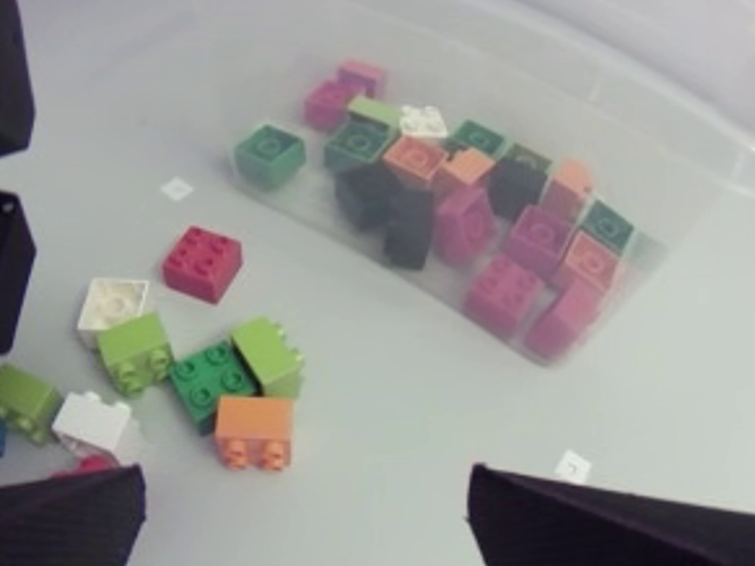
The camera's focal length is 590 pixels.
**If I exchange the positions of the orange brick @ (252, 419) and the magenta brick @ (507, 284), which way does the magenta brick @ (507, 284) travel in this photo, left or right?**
left

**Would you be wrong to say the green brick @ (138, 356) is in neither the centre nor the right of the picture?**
no

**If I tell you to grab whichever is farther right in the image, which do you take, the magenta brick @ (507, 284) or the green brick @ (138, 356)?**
the magenta brick

